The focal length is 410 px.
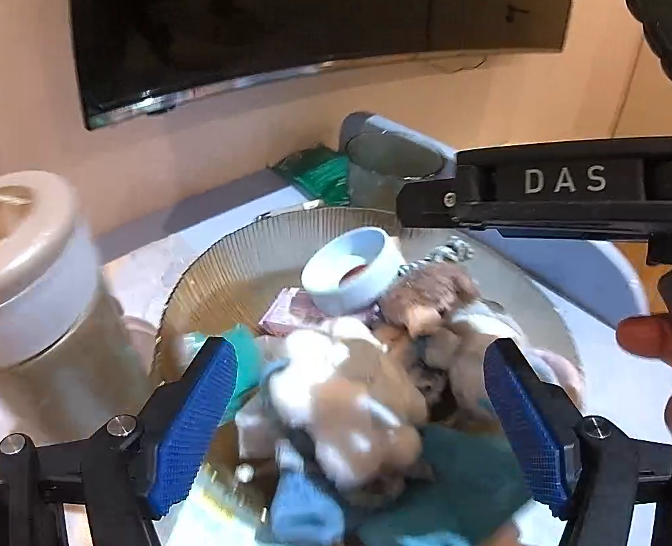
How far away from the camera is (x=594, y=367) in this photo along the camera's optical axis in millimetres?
305

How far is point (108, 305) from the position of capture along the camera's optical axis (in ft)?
0.43

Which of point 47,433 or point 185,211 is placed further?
point 185,211

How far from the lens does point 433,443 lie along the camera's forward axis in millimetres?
191

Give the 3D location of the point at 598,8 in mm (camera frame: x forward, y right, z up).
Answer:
(939, 865, 856)

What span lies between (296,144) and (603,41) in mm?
1380

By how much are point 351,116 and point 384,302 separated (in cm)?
33.5

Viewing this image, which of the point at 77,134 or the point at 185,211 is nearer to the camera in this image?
the point at 77,134

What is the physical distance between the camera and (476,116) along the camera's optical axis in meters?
0.82

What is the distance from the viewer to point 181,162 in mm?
424

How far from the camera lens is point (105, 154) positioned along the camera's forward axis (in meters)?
0.35

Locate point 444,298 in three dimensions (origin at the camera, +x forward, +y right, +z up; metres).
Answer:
(0.222, 0.060, -0.014)

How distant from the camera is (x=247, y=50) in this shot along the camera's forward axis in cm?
29.8

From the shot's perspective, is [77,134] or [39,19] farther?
[77,134]

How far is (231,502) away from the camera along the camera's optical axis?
6.41 inches

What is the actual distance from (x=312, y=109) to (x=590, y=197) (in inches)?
18.97

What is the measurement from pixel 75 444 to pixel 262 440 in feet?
0.39
